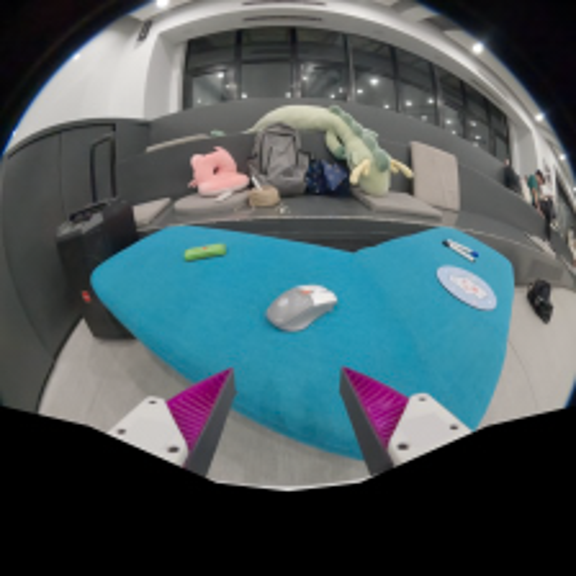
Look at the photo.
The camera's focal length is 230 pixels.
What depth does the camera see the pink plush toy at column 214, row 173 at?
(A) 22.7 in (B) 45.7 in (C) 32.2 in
B
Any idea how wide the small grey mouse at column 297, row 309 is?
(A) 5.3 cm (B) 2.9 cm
A
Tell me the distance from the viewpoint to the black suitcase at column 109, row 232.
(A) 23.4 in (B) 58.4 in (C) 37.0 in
A
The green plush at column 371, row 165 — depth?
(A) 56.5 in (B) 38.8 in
B
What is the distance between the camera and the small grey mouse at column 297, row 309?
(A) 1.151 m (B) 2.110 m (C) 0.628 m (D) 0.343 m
D
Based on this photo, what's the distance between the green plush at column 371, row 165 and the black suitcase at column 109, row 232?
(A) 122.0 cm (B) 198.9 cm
A
